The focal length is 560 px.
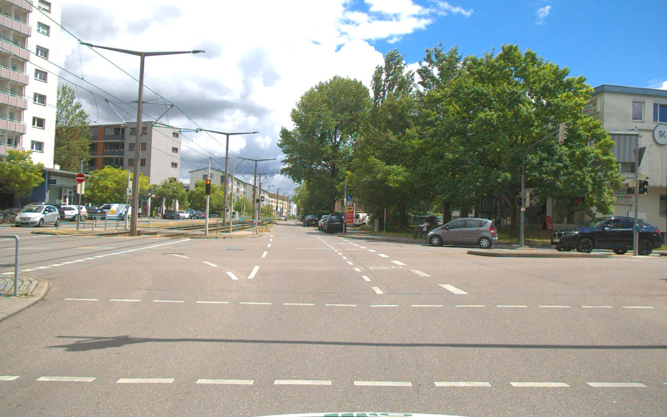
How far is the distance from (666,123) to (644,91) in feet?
9.51

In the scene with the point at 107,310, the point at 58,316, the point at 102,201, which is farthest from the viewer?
the point at 102,201

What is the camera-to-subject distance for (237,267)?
48.6 ft

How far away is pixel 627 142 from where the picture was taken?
39.6 meters

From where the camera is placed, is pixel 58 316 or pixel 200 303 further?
pixel 200 303

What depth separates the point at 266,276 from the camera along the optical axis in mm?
12678

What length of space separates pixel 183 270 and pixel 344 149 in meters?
67.1

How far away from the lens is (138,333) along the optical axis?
6.80 metres

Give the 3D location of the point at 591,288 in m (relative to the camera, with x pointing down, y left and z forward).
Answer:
(1.61, -5.11, 11.35)

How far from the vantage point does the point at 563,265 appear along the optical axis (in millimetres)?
16492

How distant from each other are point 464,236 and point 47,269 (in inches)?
852

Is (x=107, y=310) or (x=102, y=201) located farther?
(x=102, y=201)

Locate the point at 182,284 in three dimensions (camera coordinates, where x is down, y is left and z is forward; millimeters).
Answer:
(1491, 3087, 11103)

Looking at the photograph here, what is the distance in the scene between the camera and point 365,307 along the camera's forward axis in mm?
8925

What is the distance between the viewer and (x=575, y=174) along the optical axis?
108ft

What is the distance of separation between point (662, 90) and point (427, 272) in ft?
116

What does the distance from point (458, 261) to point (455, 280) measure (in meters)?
5.61

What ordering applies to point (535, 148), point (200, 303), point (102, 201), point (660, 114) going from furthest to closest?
1. point (102, 201)
2. point (660, 114)
3. point (535, 148)
4. point (200, 303)

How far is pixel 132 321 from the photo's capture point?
293 inches

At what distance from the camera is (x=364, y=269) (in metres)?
14.9

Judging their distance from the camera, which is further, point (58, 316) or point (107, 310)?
point (107, 310)

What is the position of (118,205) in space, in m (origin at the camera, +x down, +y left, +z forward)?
(0.05, 26.29, 66.92)

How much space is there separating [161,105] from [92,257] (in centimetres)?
1530
